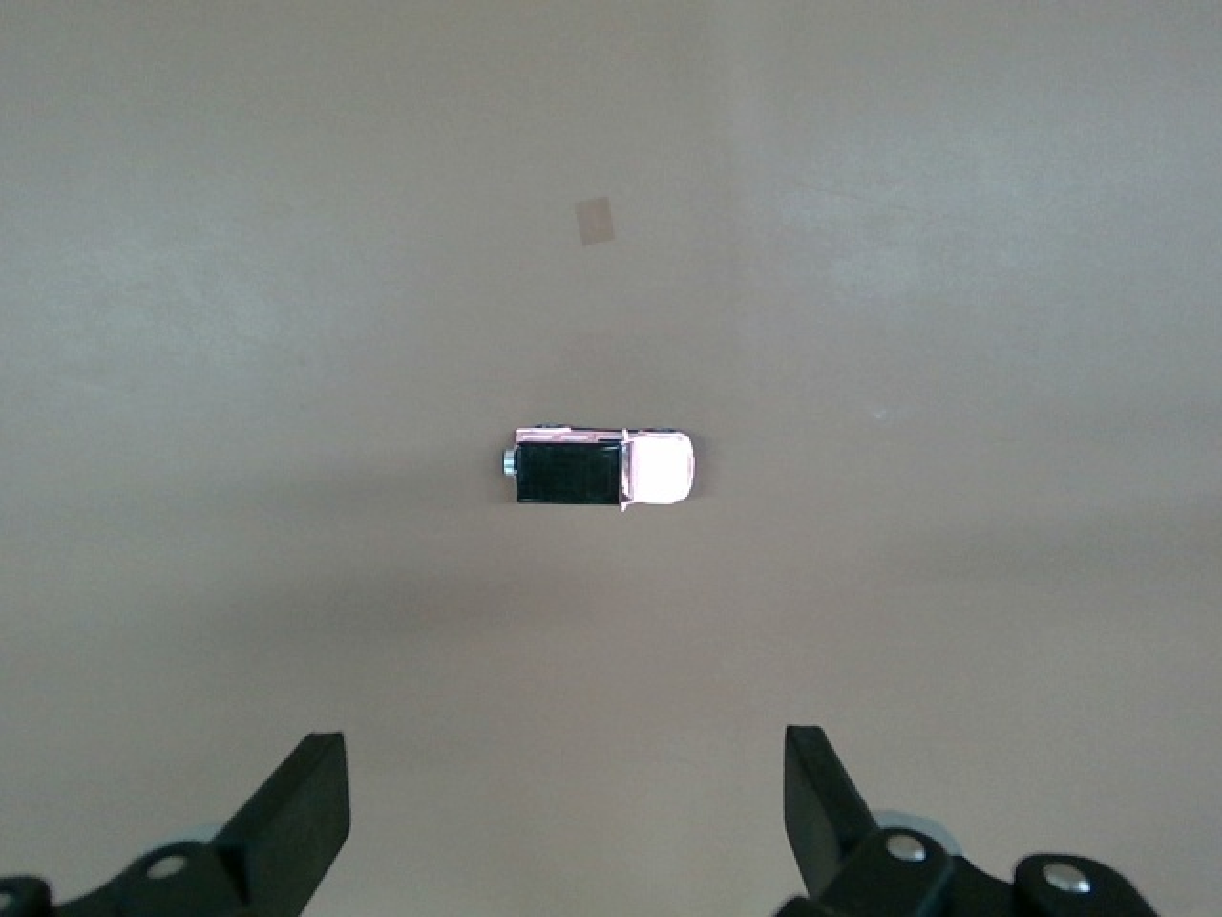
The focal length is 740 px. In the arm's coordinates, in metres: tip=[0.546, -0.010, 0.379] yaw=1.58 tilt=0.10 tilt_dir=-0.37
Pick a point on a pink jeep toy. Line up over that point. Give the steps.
Pink jeep toy: pixel (602, 469)
Where the gripper would land: (620, 466)
Offset right in the picture ≈ -0.012 m
Offset up in the picture ≈ -0.002 m
Picture right, in the arm's axes = (cos(yaw), sin(yaw)) = (cos(1.58), sin(1.58)) = (-0.009, 1.000)
Picture up, in the arm's axes = (-sin(yaw), cos(yaw)) = (-1.000, -0.009)
Move = offset right × picture right + offset up × picture up = -0.012 × (-0.009, 1.000) + (-0.002) × (-1.000, -0.009) = (0.002, -0.012) m
Target = tip + move = (0.546, -0.010) + (0.002, -0.012) = (0.548, -0.022) m
Distance to move = √(0.002² + (-0.012)²) = 0.012 m
Already lined up (within 0.02 m)? 0.012 < 0.02, so yes
